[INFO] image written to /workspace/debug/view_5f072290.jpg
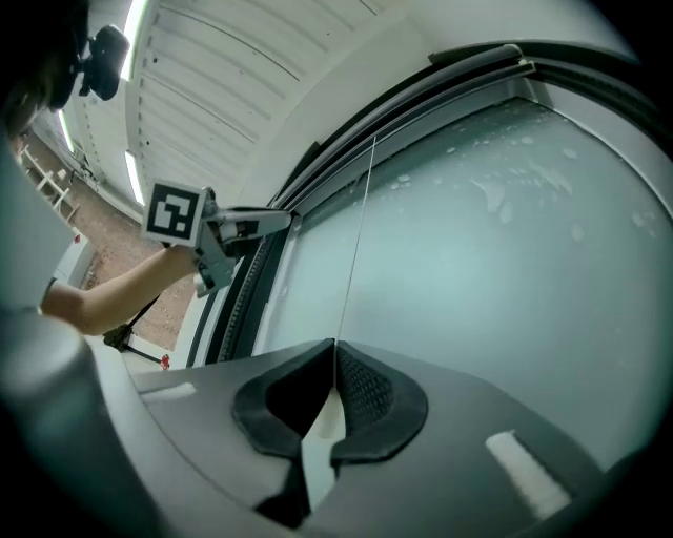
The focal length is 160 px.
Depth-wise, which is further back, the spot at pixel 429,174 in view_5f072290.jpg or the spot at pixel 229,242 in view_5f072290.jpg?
The spot at pixel 429,174 in view_5f072290.jpg is more distant.
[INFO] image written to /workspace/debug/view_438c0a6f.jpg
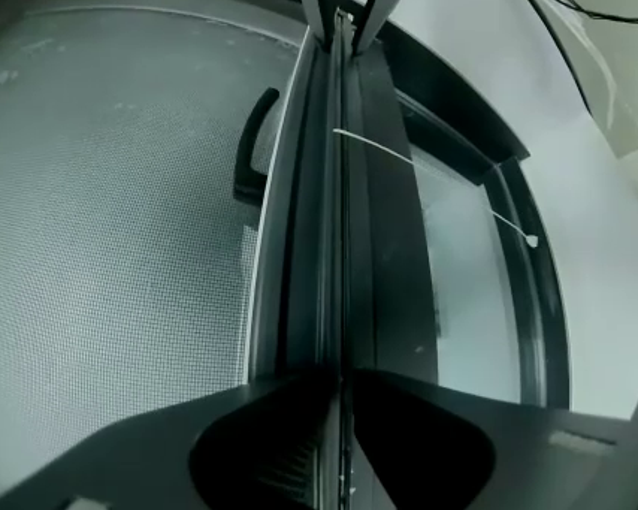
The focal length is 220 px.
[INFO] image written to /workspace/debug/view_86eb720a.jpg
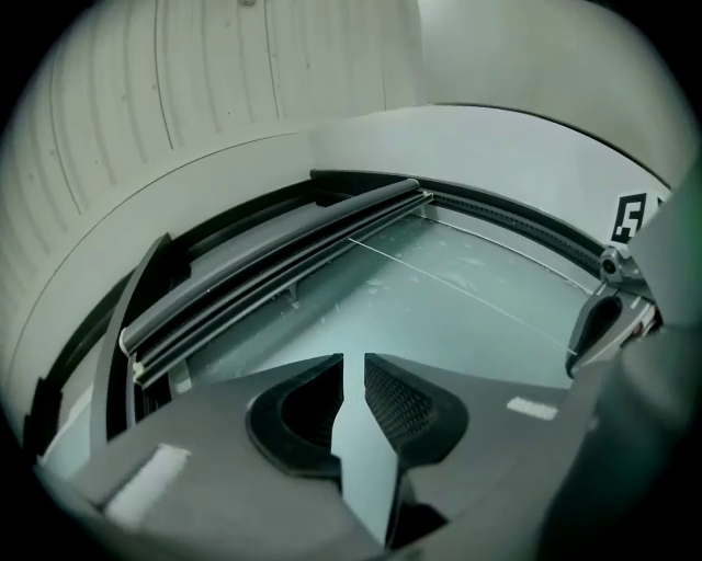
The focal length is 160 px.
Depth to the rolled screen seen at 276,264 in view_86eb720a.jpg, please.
That's 0.32 m.
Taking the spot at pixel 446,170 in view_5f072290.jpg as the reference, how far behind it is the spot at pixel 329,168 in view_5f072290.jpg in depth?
It's 0.22 m farther away.
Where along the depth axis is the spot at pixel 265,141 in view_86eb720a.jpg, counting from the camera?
Estimated at 0.71 m.
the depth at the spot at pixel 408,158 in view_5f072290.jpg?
Maybe 0.35 m.
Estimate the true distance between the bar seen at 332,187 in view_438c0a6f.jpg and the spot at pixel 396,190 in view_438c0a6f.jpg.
0.05 m
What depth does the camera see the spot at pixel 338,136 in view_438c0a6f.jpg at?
I'd estimate 0.15 m.
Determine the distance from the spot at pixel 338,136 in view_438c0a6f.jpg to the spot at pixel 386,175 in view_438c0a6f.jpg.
Somewhere around 0.04 m.
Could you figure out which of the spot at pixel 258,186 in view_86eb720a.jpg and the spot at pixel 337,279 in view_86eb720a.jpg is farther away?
I think the spot at pixel 258,186 in view_86eb720a.jpg.
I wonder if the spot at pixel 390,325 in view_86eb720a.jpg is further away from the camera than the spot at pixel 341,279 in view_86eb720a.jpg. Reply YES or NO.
NO.
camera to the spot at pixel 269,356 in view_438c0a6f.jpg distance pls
0.11 m, roughly.
